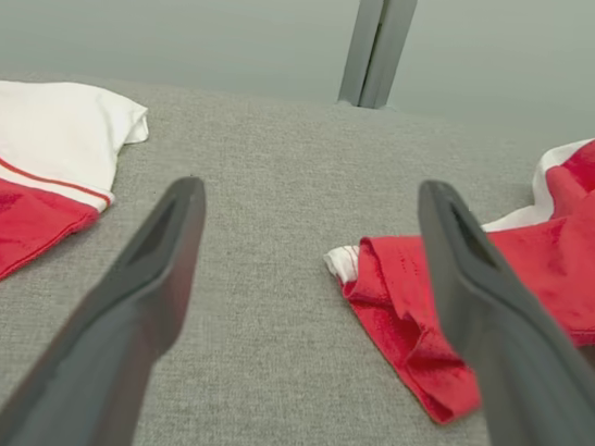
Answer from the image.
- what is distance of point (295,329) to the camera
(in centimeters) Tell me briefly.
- From the lens, point (295,329) is about 24.3 cm away.
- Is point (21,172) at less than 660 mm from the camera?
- yes
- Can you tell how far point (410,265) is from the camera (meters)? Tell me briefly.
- From the lens, point (410,265) is about 0.264 m away.
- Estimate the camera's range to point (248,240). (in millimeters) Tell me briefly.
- Looking through the camera, point (248,240) is about 282 mm away.
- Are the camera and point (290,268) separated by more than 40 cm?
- no
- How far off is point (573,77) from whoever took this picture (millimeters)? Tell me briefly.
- Seen from the camera, point (573,77) lies at a depth of 776 mm.
